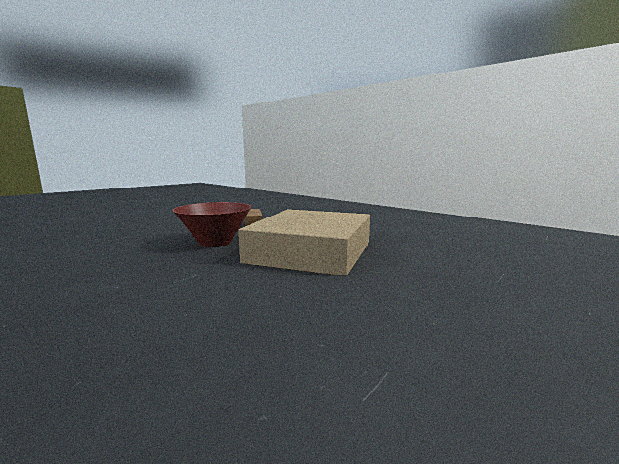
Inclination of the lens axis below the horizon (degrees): 14
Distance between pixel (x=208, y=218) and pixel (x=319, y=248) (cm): 14.7
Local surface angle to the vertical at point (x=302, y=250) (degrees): 0
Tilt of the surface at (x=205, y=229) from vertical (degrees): 32
